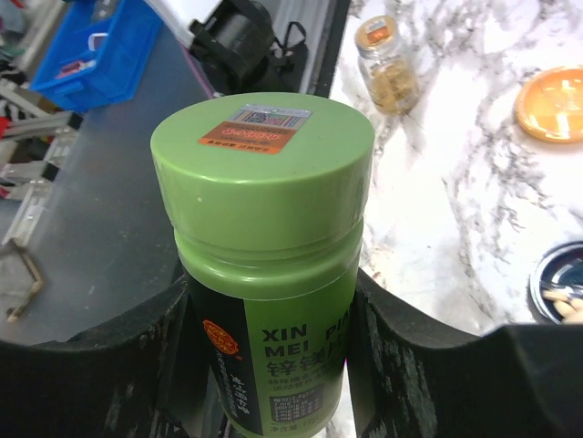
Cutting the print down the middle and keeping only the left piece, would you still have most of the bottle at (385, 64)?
No.
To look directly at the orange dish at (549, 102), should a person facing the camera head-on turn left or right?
Left.
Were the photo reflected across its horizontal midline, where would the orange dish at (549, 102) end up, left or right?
Right.
